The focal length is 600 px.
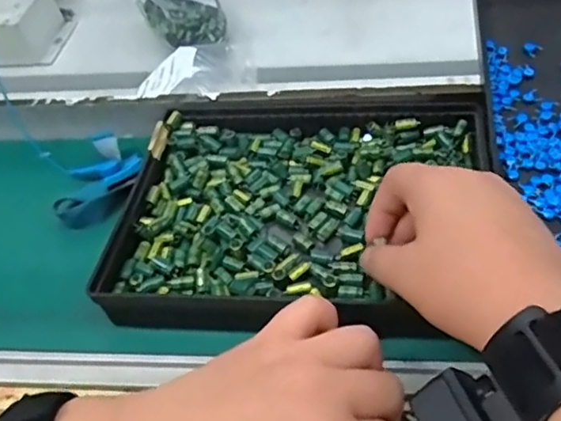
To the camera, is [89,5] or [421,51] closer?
[421,51]

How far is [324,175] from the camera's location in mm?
407

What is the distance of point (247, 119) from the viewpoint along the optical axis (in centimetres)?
43.7

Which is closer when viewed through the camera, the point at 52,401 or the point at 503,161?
the point at 52,401

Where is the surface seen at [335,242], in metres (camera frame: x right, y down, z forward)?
(0.034, 0.020, 0.373)

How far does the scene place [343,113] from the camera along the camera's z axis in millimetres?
425

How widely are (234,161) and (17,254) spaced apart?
0.204m

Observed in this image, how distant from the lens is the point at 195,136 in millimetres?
438

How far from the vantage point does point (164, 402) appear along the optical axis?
259 millimetres

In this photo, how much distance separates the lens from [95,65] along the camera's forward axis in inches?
33.79

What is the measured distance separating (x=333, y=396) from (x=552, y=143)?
22.7 cm

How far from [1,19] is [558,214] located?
705 mm

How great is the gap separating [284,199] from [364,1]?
538mm

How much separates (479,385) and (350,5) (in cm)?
69.1

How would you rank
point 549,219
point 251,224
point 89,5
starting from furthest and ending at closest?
point 89,5 → point 251,224 → point 549,219

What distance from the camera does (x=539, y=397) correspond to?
19.8 centimetres

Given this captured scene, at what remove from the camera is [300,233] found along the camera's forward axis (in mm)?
377

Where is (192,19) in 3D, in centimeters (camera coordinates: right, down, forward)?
(-10.5, -23.0, 72.6)

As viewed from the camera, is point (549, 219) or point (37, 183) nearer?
point (549, 219)

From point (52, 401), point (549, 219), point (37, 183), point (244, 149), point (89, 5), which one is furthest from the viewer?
point (89, 5)

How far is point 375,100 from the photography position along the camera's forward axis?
0.417 metres

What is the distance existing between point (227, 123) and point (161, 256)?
118 mm

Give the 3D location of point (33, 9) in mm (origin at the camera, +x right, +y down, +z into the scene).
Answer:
(-330, -269, 821)
